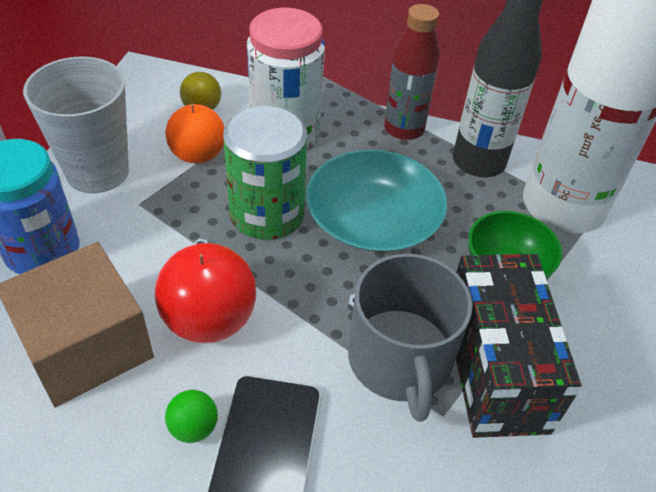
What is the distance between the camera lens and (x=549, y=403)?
52.9cm

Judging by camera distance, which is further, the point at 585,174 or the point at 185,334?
the point at 585,174

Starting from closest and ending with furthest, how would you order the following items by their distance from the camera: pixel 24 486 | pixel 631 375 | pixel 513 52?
pixel 24 486 → pixel 631 375 → pixel 513 52

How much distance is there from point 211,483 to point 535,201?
0.416 m

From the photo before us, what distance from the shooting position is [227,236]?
690 millimetres

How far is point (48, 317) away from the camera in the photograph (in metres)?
0.539

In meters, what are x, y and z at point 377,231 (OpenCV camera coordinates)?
(0.049, -0.014, 0.699)

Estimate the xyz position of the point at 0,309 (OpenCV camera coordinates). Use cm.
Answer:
(-28.7, 5.6, 62.3)

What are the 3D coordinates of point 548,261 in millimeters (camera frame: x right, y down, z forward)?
(207, 15, 668)

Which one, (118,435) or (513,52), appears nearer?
(118,435)

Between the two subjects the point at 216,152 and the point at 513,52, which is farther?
the point at 216,152

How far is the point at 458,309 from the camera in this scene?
579mm

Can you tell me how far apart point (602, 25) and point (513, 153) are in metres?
0.236

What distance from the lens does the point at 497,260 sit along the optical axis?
0.585 meters

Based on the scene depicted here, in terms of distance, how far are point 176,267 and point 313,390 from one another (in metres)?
0.148

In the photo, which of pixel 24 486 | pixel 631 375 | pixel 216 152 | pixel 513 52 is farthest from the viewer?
pixel 216 152

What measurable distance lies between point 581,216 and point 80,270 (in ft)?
1.531

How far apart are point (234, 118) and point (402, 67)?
19.8cm

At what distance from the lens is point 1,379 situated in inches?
22.79

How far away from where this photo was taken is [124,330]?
1.805 feet

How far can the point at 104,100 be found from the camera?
71.2 cm

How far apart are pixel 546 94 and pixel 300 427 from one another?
6.179 ft

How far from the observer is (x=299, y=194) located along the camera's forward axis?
0.663 meters
